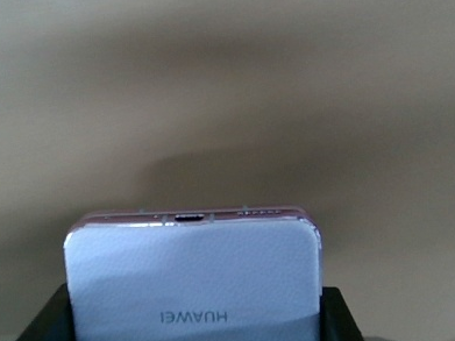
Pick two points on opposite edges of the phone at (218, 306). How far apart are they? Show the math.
Physical size ≈ 7.2 cm
Opposite edges: (72, 306), (319, 306)
Size in the image = 319 − 72 = 247 px
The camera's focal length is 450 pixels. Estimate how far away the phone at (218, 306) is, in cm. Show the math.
Distance = focal length × physical size ÷ size in the image = 450 × 7.2 ÷ 247 = 13.1 cm
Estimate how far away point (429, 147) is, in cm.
22.8
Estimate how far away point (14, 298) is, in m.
0.210
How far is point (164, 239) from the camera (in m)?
0.126
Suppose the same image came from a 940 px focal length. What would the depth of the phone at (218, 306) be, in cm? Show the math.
Distance = focal length × physical size ÷ size in the image = 940 × 7.2 ÷ 247 = 27.4 cm
